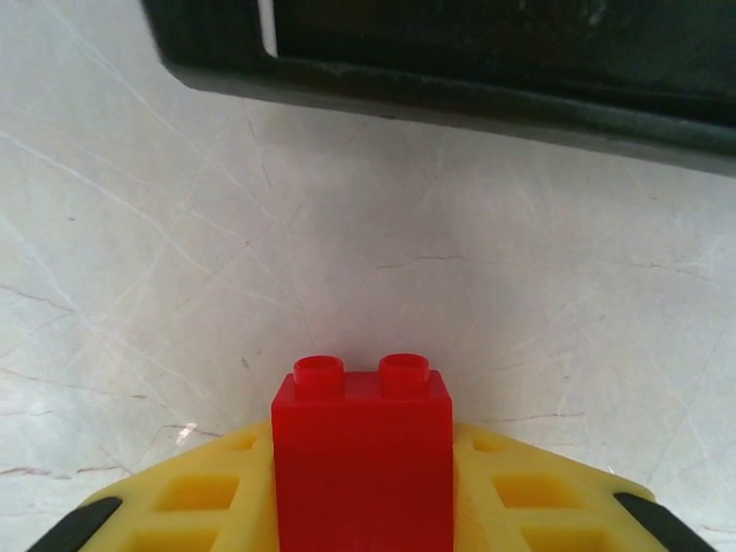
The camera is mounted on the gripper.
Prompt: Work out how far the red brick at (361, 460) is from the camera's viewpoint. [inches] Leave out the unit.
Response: 3.1

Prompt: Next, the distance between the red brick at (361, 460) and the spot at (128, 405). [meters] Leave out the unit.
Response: 0.056

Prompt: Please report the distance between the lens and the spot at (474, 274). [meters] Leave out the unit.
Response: 0.092

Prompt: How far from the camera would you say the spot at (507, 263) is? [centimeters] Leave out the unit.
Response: 9.2

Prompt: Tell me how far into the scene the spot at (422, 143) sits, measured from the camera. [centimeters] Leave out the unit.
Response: 9.0

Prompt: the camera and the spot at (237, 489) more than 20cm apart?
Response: No

